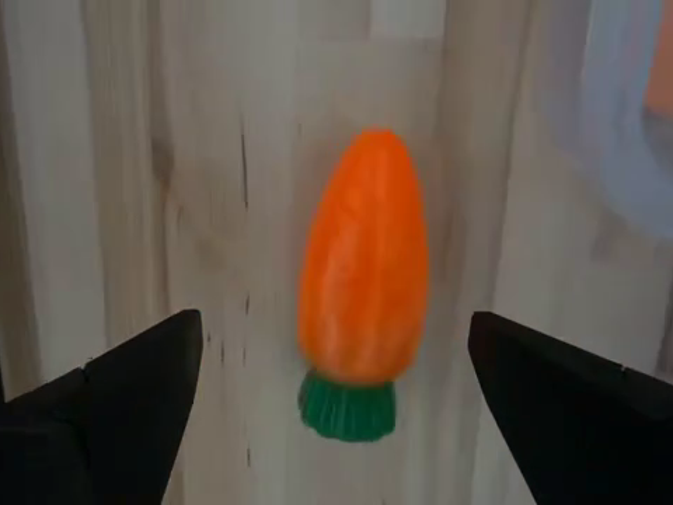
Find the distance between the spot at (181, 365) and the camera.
8.8 centimetres.
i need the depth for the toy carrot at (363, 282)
12.2 centimetres.
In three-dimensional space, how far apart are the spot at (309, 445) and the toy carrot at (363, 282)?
7.2 centimetres.
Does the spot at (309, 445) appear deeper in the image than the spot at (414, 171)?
Yes.
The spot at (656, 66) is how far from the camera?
13.7 centimetres.
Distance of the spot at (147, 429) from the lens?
7.4 centimetres.
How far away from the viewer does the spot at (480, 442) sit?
16.2 centimetres.
